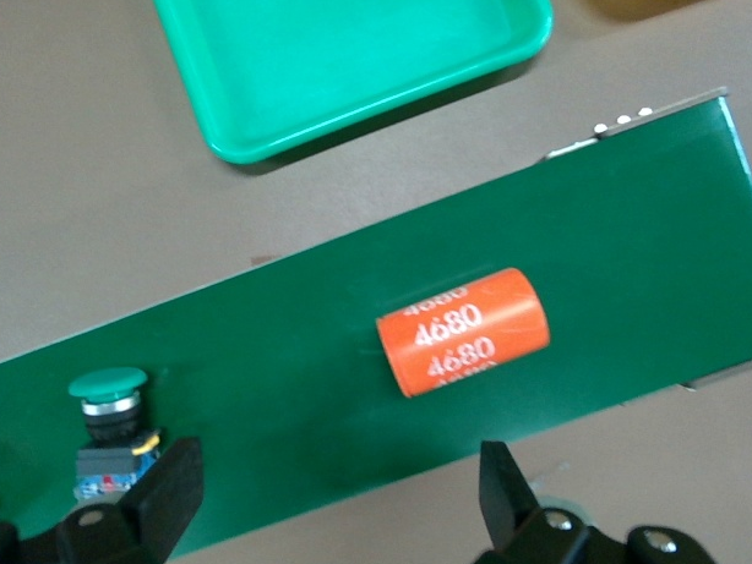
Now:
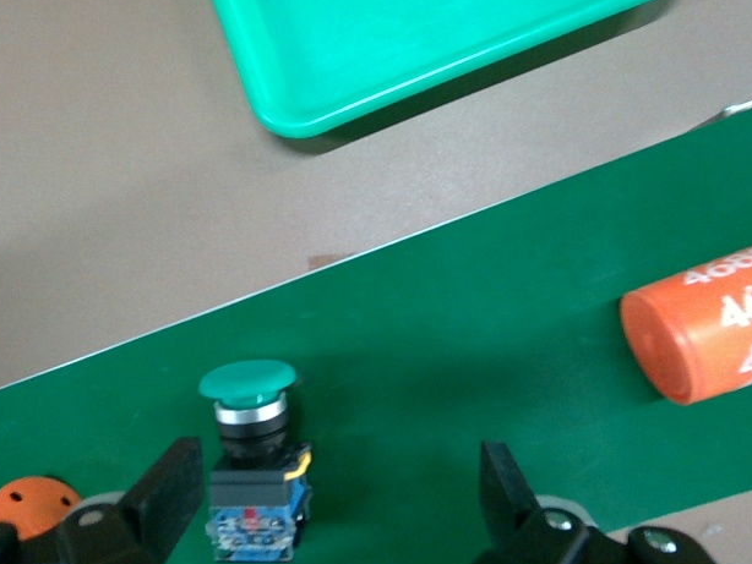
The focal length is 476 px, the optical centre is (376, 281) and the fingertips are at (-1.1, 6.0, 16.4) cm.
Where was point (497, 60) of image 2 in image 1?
[399, 105]
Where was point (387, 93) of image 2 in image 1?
[313, 129]
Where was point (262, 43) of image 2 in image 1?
[213, 85]
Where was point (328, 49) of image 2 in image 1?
[267, 91]
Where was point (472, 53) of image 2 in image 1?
[379, 99]
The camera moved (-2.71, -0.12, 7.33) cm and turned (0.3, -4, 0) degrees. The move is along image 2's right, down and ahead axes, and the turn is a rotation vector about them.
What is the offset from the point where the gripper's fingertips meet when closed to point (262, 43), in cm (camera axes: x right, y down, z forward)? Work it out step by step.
Match in image 1: (213, 85)
Lens distortion: small
With the camera's turn undone = (213, 85) rotated by (-0.3, 4, 0) degrees = (250, 92)
Parallax in y = 92 − 43 = 49 px
Pixels from centre = 92 − 281 = -189 px
Depth = (focal length × move down − pixels from centre × move ahead) ÷ parallax = (476 × (-0.12) − (-189) × 7.33) ÷ 49 = (-57.12 − (-1385.37)) ÷ 49 = 1328.25 ÷ 49 = 27.1 cm
Right of the camera ≈ -6.6 cm
Down from the camera ≈ -13.7 cm
Offset = (right, down, depth) − fingertips = (-6.6, -13.7, 27.1) − (-1.1, 6.0, 16.4) = (-5.5, -19.7, 10.7) cm
Is that point where the fingertips would close? no
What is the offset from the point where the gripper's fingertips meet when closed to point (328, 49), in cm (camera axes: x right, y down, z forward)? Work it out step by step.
Match in image 1: (267, 91)
Lens distortion: small
With the camera's turn undone = (267, 91) rotated by (-0.3, 4, 0) degrees = (302, 96)
Parallax in y = 96 − 49 = 47 px
Pixels from centre = 96 − 281 = -185 px
Depth = (focal length × move down − pixels from centre × move ahead) ÷ parallax = (476 × (-0.12) − (-185) × 7.33) ÷ 47 = (-57.12 − (-1356.05)) ÷ 47 = 1298.93 ÷ 47 = 27.6 cm
Right of the camera = (x − centre x) × depth ÷ focal length = (328 − 376) × 27.6 ÷ 476 = -2.8 cm
Down from the camera = (y − centre y) × depth ÷ focal length = (49 − 281) × 27.6 ÷ 476 = -13.5 cm
Offset = (right, down, depth) − fingertips = (-2.8, -13.5, 27.6) − (-1.1, 6.0, 16.4) = (-1.7, -19.5, 11.2) cm
Is that point where the fingertips would close? no
